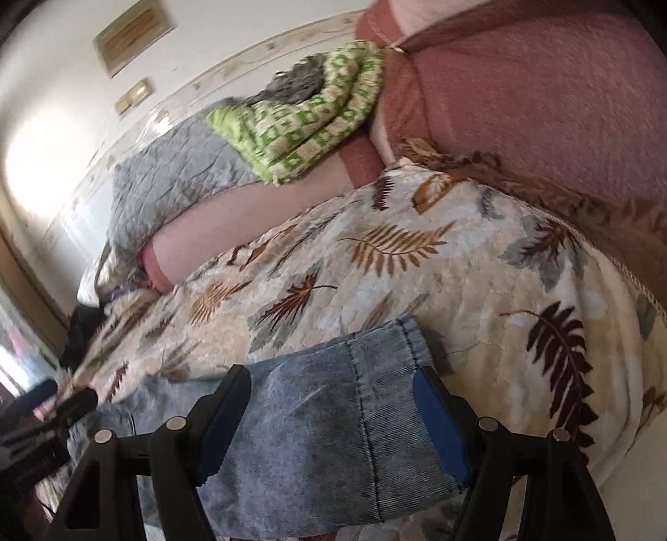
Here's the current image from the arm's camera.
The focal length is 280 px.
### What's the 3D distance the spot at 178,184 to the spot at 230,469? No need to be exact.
About 712 millimetres.

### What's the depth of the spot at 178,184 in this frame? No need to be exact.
About 652 millimetres.

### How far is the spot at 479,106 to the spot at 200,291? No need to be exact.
About 736 millimetres.

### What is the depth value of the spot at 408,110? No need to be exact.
About 639 millimetres.

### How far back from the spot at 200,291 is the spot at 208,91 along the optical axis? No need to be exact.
About 164 millimetres.

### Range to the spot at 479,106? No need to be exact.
About 424 millimetres.

